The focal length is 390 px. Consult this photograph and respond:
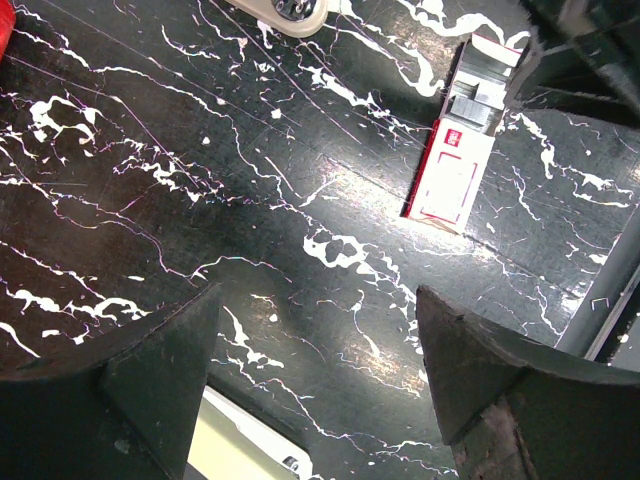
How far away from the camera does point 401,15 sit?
25.1 centimetres

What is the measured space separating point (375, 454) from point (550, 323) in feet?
0.529

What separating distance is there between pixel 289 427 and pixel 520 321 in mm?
184

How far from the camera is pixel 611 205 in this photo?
277 millimetres

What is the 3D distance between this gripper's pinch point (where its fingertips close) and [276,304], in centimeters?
12.4

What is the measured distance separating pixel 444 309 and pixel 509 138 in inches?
7.81

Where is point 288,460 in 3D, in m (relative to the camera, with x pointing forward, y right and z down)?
(0.270, -0.023, 0.151)

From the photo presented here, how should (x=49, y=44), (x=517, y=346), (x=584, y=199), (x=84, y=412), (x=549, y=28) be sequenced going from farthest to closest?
(x=584, y=199)
(x=49, y=44)
(x=549, y=28)
(x=517, y=346)
(x=84, y=412)

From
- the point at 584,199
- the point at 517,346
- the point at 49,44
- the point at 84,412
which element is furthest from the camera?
the point at 584,199

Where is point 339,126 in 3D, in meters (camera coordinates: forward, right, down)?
(0.257, 0.012, -0.077)

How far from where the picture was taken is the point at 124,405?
0.255 ft

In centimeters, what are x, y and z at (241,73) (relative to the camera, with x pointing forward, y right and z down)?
(24.9, -5.1, -10.9)

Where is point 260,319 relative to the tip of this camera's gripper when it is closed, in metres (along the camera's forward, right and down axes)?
(0.119, -0.040, 0.033)

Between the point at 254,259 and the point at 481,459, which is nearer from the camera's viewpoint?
the point at 481,459

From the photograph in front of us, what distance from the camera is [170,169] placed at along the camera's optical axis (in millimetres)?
253

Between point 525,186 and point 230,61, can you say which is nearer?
point 230,61

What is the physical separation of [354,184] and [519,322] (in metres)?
0.158

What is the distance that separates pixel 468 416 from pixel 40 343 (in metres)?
0.280

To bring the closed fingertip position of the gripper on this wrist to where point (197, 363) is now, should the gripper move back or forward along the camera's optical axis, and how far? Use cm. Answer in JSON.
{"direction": "back", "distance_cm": 2.7}

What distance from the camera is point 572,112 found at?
19.8cm

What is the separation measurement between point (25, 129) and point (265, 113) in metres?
0.151

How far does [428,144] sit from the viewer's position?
0.851 feet

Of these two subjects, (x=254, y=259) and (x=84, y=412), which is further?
(x=254, y=259)

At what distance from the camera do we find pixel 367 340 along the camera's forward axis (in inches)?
10.85

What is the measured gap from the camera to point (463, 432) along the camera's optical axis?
100 mm

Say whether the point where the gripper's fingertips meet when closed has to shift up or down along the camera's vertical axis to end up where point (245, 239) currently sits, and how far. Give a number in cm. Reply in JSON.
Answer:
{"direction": "up", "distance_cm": 2.2}

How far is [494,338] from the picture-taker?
9.2 centimetres
